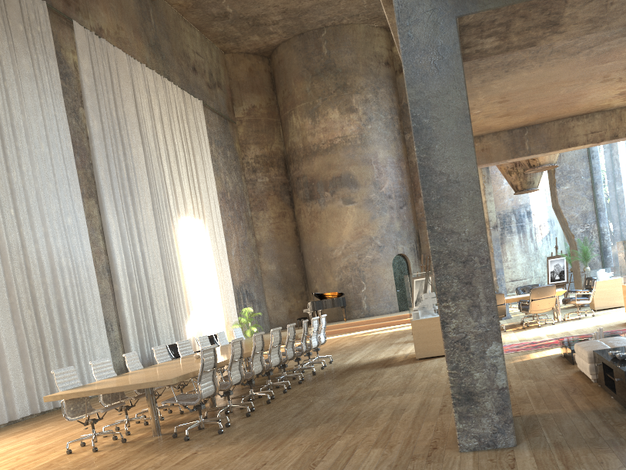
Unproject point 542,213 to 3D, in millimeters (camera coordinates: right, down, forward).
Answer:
(8720, -837, 25821)

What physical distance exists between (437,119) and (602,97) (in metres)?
7.14

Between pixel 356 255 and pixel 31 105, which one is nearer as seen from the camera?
pixel 31 105

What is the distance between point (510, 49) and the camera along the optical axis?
20.4 ft

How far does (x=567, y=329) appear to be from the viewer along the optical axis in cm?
1307

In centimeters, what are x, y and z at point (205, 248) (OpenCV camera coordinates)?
(-344, 46, 2217)

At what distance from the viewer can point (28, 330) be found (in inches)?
507

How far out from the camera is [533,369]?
28.5 ft

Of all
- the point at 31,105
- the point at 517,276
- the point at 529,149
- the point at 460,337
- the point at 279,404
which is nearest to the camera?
the point at 460,337

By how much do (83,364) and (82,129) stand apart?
5695 mm

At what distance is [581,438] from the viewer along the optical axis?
4.93 meters

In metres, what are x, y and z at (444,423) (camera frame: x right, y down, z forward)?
(1.26, 1.79, 6.25)

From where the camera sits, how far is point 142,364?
16.8m

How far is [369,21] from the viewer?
27.6 metres

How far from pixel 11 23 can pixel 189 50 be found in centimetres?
1042

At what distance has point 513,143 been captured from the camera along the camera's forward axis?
12599mm

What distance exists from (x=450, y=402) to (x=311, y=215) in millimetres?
20719

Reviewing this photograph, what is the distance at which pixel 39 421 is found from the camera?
39.1ft

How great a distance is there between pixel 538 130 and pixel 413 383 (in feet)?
19.0

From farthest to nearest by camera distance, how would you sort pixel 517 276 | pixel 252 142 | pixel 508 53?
pixel 252 142 → pixel 517 276 → pixel 508 53

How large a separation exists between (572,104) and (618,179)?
17.9m

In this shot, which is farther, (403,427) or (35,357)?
(35,357)

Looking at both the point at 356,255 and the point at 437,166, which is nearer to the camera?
the point at 437,166
